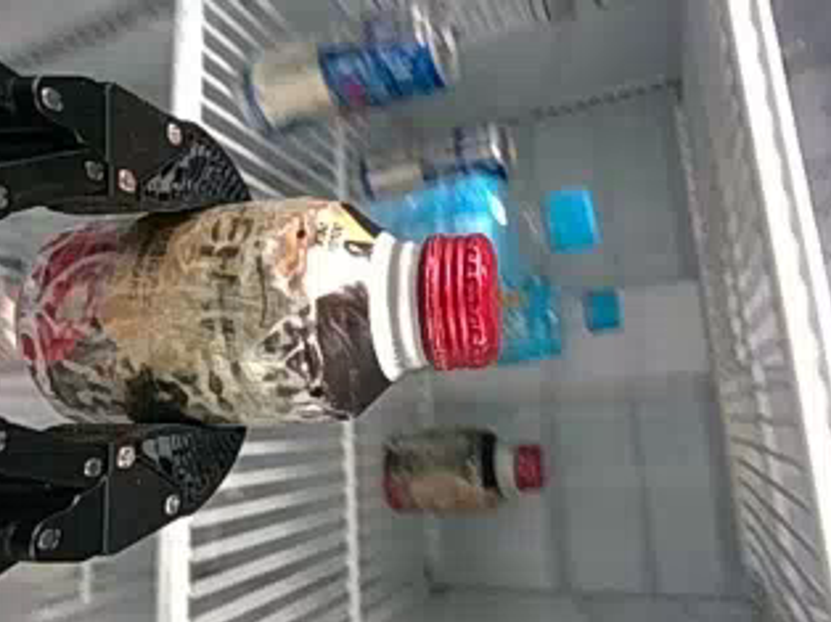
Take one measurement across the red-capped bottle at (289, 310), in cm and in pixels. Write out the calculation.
True size: about 12.9 cm
Endpoints: (17, 329), (497, 297)
Size in the image = sqrt((497 - 17)^2 + (329 - 297)^2) = 481 px
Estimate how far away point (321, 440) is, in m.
0.413
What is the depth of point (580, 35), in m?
0.472
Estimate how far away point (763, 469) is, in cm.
34.0
